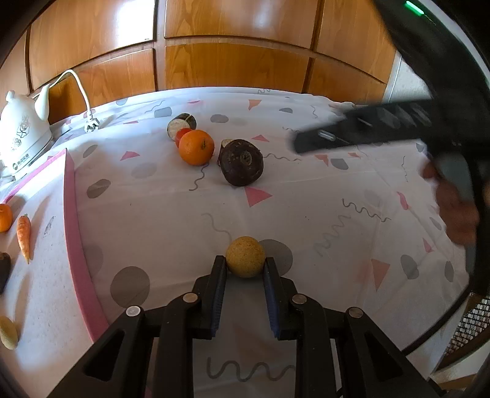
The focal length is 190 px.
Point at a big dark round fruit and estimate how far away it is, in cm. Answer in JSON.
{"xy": [242, 162], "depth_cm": 16.8}
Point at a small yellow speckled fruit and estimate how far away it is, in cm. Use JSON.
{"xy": [245, 256], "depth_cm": 10.7}
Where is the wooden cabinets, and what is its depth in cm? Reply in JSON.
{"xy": [233, 61], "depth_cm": 33.1}
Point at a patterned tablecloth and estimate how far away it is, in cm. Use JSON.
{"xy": [171, 220], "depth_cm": 14.3}
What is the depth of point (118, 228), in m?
0.130
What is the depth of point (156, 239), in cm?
13.0
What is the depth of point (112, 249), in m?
0.116
